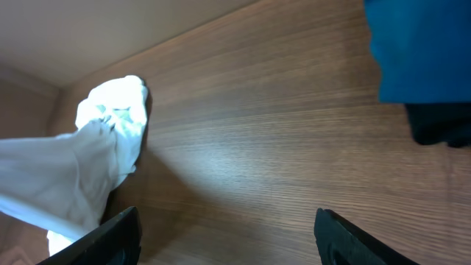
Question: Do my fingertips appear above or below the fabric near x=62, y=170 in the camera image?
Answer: Below.

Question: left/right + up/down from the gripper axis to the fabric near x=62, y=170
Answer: Left 25.3 cm; down 12.6 cm.

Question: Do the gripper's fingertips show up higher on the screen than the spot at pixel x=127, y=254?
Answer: Yes.

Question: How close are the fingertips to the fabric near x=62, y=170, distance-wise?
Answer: 35.9 cm.

